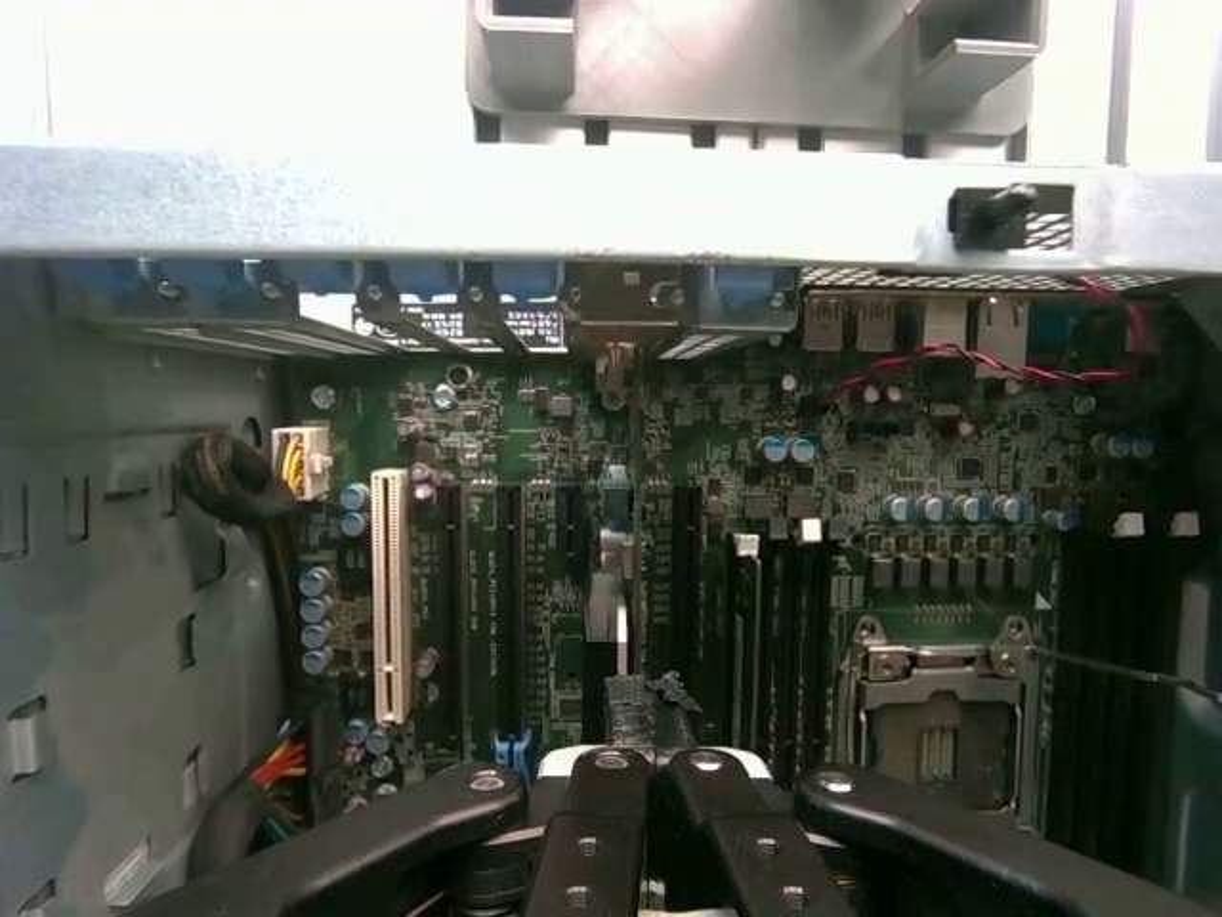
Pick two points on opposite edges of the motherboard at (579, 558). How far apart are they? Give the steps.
True size ≈ 27.4 cm
Endpoints: (301, 556), (1061, 562)
Size in the image = sqrt((1061 - 301)^2 + (562 - 556)^2) = 760 px
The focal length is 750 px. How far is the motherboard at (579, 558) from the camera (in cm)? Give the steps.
Distance = focal length * true size / size in the image = 750 * 27.4 / 760 = 27.0 cm
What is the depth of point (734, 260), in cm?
11.5
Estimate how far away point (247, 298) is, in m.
0.15
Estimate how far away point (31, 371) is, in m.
0.14
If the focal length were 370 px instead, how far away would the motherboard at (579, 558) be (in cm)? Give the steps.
Distance = focal length * true size / size in the image = 370 * 27.4 / 760 = 13.3 cm
